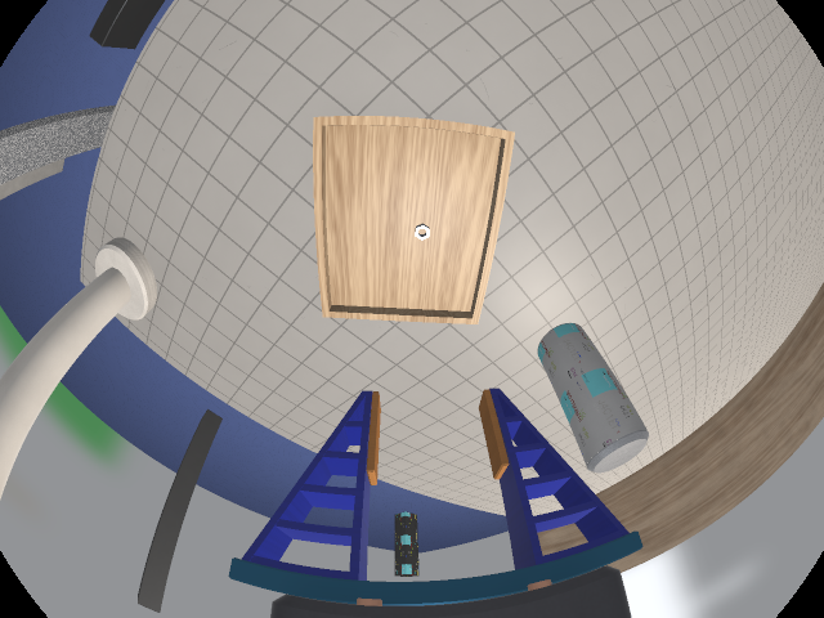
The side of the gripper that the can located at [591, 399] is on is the right.
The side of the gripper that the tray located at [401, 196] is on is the left.
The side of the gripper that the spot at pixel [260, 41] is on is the left.
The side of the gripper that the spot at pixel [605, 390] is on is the right.
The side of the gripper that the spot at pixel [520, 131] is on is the right.
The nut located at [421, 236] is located 13.1 cm from the end effector's fingertips.
